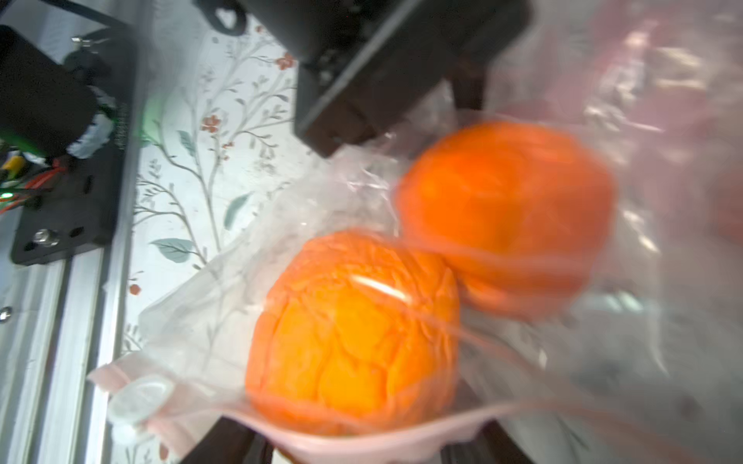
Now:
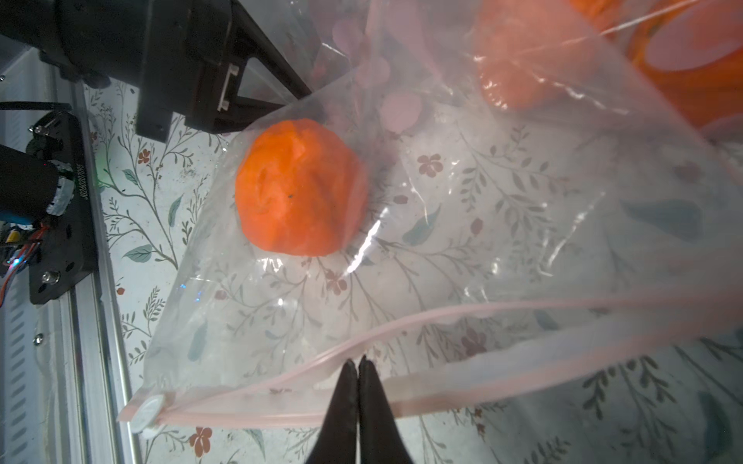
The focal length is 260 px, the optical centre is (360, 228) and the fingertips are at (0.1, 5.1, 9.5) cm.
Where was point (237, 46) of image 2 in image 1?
[477, 53]
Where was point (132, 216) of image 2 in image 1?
[177, 194]
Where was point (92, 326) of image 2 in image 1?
[81, 322]
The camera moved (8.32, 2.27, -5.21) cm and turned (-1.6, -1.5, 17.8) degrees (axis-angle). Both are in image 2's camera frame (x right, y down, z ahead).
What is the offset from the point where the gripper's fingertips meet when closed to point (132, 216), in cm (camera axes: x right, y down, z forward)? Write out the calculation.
Same point in image 1: (177, 194)
Lens distortion: small
Corrected for the turn = (177, 194) rotated by (1.6, 1.5, -17.8) degrees = (184, 243)
Disparity in x = 184 - 132 = 52 px
Pixels from centre = 184 - 360 = -176 px
Depth = (focal length · move right - pixels from centre · move ahead) / disparity = (260 · 8.32 - (-176) · (-5.21)) / 52 = (2163.2 - 916.96) / 52 = 1246.24 / 52 = 24.0 cm
Right of the camera = (x - centre x) · depth / focal length = (132 - 360) · 24.0 / 260 = -21.0 cm
Down from the camera = (y - centre y) · depth / focal length = (216 - 228) · 24.0 / 260 = -1.1 cm
Offset = (right, down, depth) - fingertips = (-21.0, -1.1, 24.0) - (0.1, 5.1, 9.5) = (-21.1, -6.2, 14.5) cm
Between the fingers? no
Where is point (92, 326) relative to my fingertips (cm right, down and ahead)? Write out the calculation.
Same point in image 1: (81, 322)
Lens distortion: small
Corrected for the turn = (81, 322) rotated by (1.6, 1.5, -17.8) degrees = (138, 388)
Disparity in y = 388 - 326 = 62 px
Pixels from centre = 388 - 228 = 160 px
Depth = (focal length · move down - pixels from centre · move ahead) / disparity = (260 · 2.27 - 160 · (-5.21)) / 62 = (590.2 - (-833.6)) / 62 = 1423.8 / 62 = 23.0 cm
Right of the camera ≈ -23.7 cm
Down from the camera ≈ 8.1 cm
Offset = (right, down, depth) - fingertips = (-23.7, 8.1, 23.0) - (0.1, 5.1, 9.5) = (-23.8, 3.0, 13.5) cm
Between the fingers? no
